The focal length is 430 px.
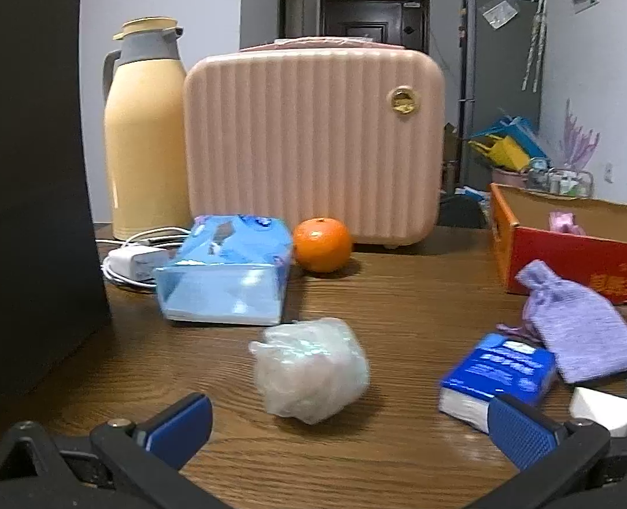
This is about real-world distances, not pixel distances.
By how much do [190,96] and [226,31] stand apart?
2.37 meters

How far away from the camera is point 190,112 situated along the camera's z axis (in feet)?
1.59

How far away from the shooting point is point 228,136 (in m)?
0.49

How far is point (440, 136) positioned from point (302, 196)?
17.2 cm

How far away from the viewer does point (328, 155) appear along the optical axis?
0.48 m

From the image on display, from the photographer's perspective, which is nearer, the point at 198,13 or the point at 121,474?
the point at 121,474

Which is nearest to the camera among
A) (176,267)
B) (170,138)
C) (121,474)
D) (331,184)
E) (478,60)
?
(121,474)

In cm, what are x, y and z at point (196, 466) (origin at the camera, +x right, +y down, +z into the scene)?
(-6.6, 11.4, 21.0)

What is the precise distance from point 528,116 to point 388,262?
2.82 metres

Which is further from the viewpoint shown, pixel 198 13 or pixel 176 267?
pixel 198 13

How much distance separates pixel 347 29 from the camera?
4.35 meters

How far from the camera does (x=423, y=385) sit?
0.28 metres

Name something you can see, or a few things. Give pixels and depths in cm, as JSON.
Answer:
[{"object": "plastic-wrapped ball", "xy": [310, 370], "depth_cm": 21.9}]

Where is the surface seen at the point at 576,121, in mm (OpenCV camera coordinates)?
(1434, -776, 2007)

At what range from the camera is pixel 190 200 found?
0.53 metres

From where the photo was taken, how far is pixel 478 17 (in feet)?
8.30

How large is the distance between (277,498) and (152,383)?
135 millimetres

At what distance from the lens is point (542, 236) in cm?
36.9
